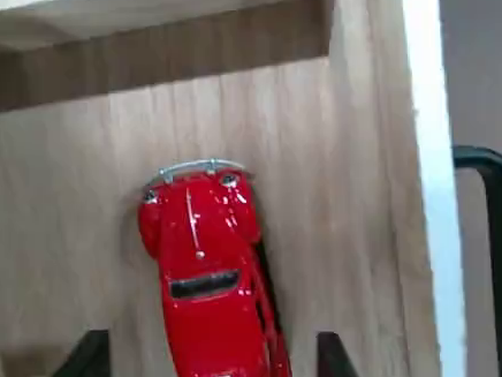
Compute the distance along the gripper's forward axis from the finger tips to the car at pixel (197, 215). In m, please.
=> 0.024 m
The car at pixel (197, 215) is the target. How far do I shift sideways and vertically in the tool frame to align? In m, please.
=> 0.008 m left, 0.043 m up
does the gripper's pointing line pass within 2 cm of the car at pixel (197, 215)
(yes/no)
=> No
